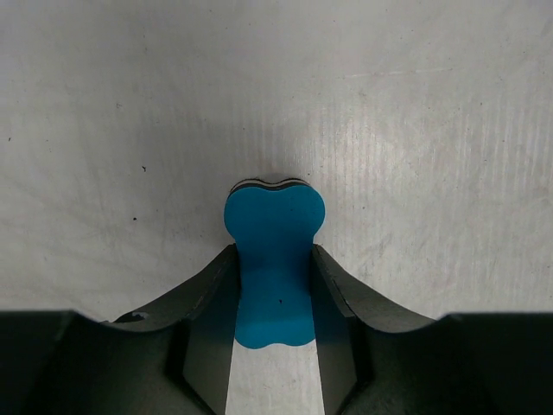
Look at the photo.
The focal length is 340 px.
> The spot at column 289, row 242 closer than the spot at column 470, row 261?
Yes
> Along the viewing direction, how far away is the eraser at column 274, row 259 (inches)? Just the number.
5.5
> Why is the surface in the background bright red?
It isn't red; it's pale grey.
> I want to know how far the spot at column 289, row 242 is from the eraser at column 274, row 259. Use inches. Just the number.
0.4
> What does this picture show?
A robot-style gripper with two dark fingers is holding a blue, bone-shaped object above a scuffed, pale grey surface.
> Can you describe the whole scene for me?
Two dark gripper fingers reach in from the bottom of the view and pinch a blue item with rounded lobes and a narrower middle, with dark and light layers visible at its top edge. Behind it is a plain greyish surface with faint streaks, scuffs and a few tiny dark specks. Nothing else is clearly set out on the surface.
